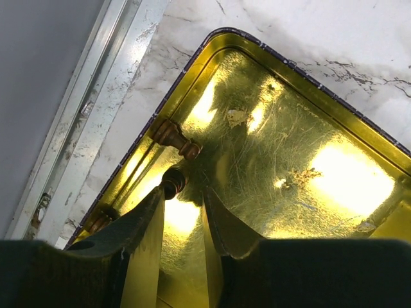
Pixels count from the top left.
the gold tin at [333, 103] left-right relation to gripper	right
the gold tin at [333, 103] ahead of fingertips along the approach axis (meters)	0.044
